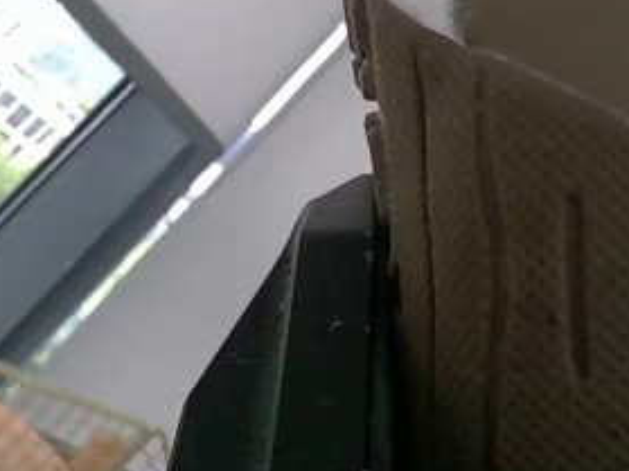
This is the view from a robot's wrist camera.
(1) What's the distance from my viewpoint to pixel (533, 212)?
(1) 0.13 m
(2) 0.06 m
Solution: 2
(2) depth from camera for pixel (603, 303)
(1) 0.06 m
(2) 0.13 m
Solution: 1
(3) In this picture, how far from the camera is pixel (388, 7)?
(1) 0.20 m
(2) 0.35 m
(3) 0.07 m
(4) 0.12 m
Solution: 3
